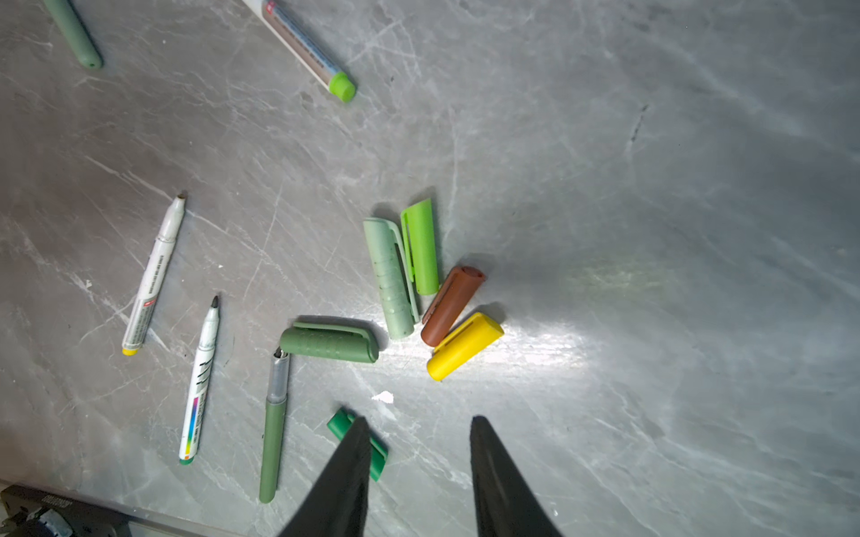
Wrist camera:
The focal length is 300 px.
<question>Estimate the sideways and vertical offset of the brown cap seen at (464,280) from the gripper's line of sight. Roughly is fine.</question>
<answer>The move is 2 cm to the right and 2 cm up.</answer>
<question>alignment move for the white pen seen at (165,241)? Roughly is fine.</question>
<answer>16 cm to the left and 1 cm up, roughly.</answer>
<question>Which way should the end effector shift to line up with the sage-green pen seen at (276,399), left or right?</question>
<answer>The answer is left.</answer>
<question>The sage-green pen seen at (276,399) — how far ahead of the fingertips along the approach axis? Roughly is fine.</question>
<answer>7 cm or so.</answer>
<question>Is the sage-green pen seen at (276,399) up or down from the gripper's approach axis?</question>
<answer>For pointing at the sage-green pen seen at (276,399), the required vertical shift in the gripper's own frame is down.</answer>
